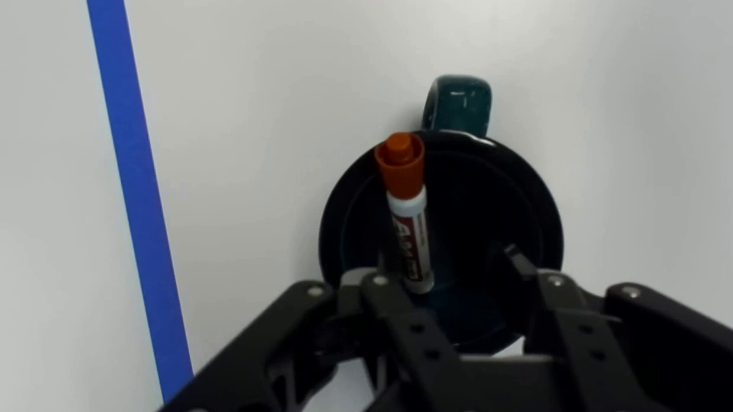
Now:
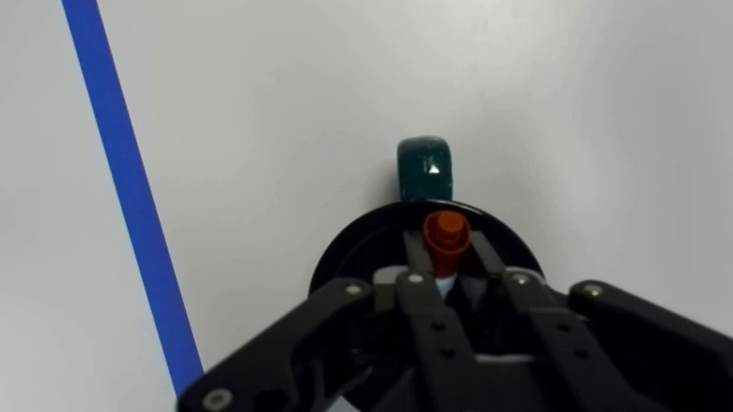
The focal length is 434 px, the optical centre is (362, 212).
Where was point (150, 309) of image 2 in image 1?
[129, 232]
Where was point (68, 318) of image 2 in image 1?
[39, 232]
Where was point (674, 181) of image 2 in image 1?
[668, 164]
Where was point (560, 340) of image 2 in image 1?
on the gripper
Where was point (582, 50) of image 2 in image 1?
[601, 23]
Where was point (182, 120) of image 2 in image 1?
[184, 37]
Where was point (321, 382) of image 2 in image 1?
on the gripper
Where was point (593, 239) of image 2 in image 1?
[583, 212]
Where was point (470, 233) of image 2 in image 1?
moved
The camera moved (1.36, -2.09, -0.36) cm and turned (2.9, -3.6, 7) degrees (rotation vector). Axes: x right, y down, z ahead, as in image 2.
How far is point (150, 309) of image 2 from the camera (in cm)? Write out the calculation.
Match in image 1: (129, 232)
Lens distortion: small
With the camera's turn undone = (129, 232) rotated by (-2.9, 3.6, -7) degrees = (167, 279)
Disparity in y = 279 - 309 = -30 px
Pixels from centre = 279 - 212 = 67 px
Depth = (focal length * move down - pixels from centre * move ahead) / disparity = (434 * (-2.09) - 67 * (-0.36)) / (-30) = (-907.06 - (-24.12)) / (-30) = -882.94 / (-30) = 29.4 cm
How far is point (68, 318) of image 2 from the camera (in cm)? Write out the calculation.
Match in image 1: (39, 232)
Lens distortion: small
With the camera's turn undone = (39, 232) rotated by (-2.9, 3.6, -7) degrees = (84, 289)
Disparity in y = 289 - 318 = -29 px
Pixels from centre = 289 - 212 = 77 px
Depth = (focal length * move down - pixels from centre * move ahead) / disparity = (434 * (-2.09) - 77 * (-0.36)) / (-29) = (-907.06 - (-27.72)) / (-29) = -879.34 / (-29) = 30.3 cm
